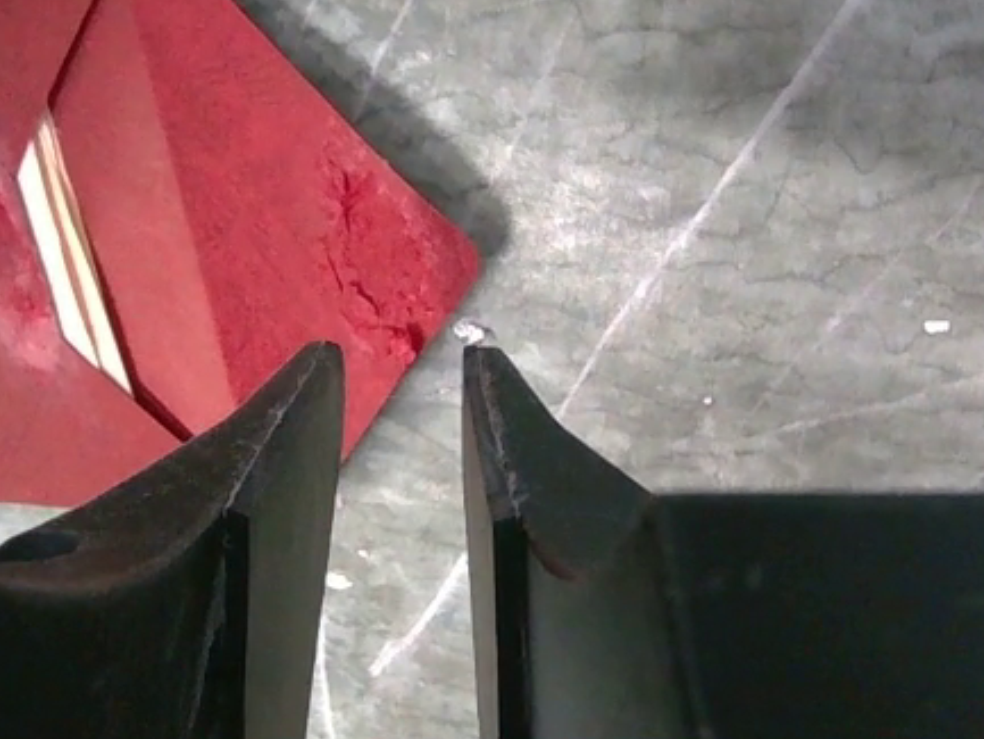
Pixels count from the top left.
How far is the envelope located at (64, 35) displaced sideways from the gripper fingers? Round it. left by 9 centimeters
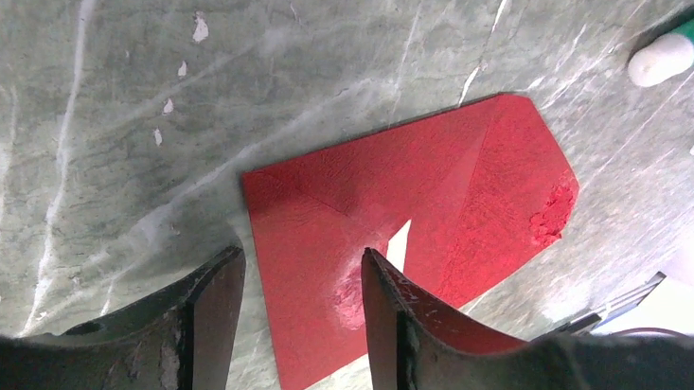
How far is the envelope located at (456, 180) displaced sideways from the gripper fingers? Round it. right by 7 centimeters
